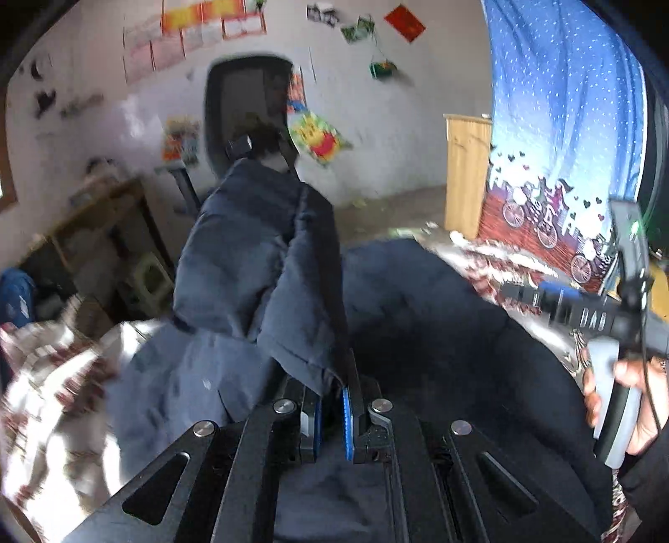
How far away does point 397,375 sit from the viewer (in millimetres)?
235

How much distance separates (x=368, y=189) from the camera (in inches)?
76.16

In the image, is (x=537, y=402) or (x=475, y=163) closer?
(x=537, y=402)

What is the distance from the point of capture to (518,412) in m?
0.183

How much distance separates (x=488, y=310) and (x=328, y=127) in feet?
5.684

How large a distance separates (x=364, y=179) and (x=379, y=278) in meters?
1.750

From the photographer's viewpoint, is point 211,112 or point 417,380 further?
point 211,112

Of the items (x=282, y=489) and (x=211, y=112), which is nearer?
(x=282, y=489)

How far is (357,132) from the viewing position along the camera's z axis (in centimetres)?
163.5

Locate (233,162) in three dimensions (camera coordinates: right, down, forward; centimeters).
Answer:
(-32.5, -42.7, 74.1)

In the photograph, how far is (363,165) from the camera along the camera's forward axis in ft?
5.923

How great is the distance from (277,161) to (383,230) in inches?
34.50

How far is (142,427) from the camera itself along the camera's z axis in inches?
7.88

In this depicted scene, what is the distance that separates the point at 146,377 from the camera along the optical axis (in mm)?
259

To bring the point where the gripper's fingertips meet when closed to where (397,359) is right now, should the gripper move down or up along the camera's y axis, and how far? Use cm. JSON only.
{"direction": "down", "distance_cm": 3.6}

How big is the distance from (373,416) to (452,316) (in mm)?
251

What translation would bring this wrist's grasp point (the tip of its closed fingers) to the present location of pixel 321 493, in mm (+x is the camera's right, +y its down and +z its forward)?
(-7, 136, 35)

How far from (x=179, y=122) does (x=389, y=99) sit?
4.981 feet

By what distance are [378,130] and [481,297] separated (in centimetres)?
185.3

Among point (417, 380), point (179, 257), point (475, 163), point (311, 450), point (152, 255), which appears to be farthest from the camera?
point (179, 257)

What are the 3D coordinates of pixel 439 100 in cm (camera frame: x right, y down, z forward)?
(95.3, -166.0, 164.7)

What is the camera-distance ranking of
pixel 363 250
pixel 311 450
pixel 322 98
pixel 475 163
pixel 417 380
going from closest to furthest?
pixel 311 450
pixel 417 380
pixel 363 250
pixel 475 163
pixel 322 98

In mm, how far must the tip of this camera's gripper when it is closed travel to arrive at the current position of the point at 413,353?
155

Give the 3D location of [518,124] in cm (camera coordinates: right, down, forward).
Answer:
(68.2, -60.2, 59.5)

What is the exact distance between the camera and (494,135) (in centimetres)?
69.5

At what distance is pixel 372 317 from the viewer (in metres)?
0.299

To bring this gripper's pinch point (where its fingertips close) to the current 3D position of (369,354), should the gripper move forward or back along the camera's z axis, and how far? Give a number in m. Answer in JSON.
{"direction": "forward", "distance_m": 0.128}
